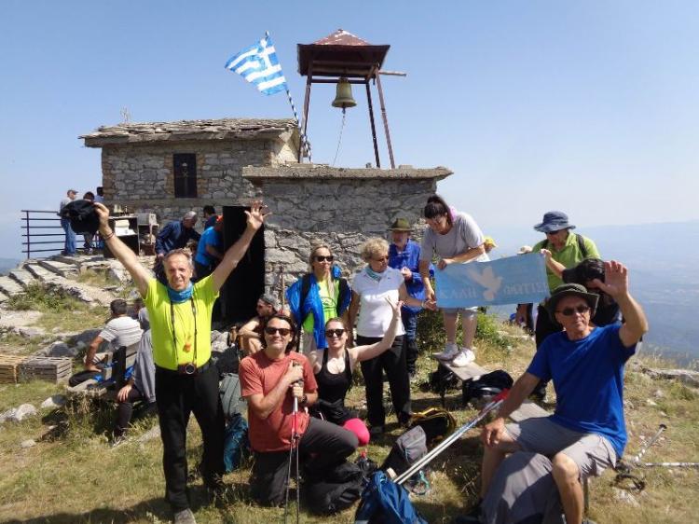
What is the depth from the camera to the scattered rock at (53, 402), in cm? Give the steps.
Edges: (40, 405), (65, 399)
Physical size across the view ≈ 35.6 cm
Size in the image = √((65 - 40)² + (405 - 399)²) = 26 px
Focal length ≈ 450 px
Depth = focal length · physical size / size in the image = 450 · 35.6 / 26 = 616.2 cm
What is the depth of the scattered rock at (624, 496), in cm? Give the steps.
Edges: (612, 492), (638, 501)
Physical size across the view ≈ 20.5 cm
Size in the image = √((638 - 612)² + (501 - 492)²) = 28 px
Depth = focal length · physical size / size in the image = 450 · 20.5 / 28 = 329.5 cm
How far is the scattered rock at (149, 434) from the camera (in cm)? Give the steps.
Edges: (137, 439), (160, 430)
Physical size across the view ≈ 26.6 cm
Size in the image = √((160 - 137)² + (439 - 430)²) = 25 px
Depth = focal length · physical size / size in the image = 450 · 26.6 / 25 = 478.8 cm
